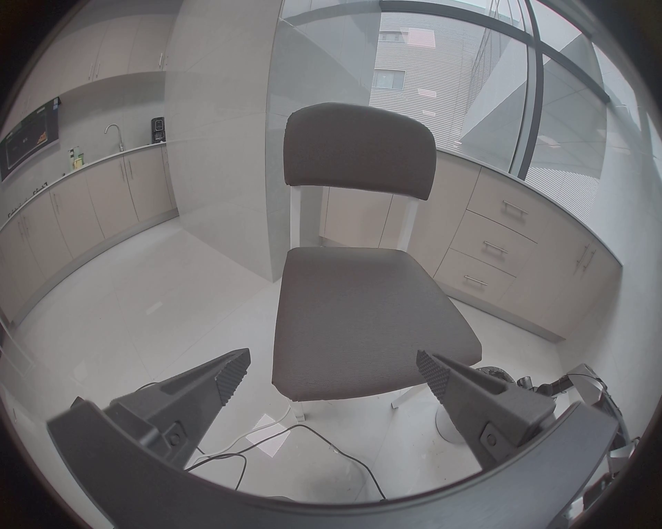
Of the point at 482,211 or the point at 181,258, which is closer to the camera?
the point at 482,211

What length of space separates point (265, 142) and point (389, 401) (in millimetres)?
1046

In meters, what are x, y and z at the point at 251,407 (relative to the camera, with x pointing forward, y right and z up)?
(0.460, -0.262, -0.474)

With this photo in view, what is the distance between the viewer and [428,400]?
53.0cm

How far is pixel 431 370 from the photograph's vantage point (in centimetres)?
7.7

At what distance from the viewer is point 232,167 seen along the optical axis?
0.68 metres

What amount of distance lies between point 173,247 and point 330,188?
4.164 ft

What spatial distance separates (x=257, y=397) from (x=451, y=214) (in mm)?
1142

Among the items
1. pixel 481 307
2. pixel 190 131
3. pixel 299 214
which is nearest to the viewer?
pixel 299 214

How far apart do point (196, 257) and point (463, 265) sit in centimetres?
168.7

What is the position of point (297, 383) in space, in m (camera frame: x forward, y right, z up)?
(0.199, -0.042, -0.151)

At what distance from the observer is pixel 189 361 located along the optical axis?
0.53 metres

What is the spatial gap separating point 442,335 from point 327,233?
1013 mm

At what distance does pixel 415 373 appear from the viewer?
220mm

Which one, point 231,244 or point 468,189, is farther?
point 231,244

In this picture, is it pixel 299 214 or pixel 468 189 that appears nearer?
pixel 299 214

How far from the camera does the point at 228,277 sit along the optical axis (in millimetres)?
948

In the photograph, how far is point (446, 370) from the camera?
66 millimetres

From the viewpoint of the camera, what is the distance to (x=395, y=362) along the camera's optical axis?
22.9 cm

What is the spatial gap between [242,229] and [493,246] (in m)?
1.30

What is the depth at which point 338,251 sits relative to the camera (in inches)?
18.62

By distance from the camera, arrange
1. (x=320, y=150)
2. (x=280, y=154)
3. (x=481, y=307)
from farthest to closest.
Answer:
1. (x=481, y=307)
2. (x=280, y=154)
3. (x=320, y=150)

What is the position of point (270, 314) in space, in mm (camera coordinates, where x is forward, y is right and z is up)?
(792, -282, -232)
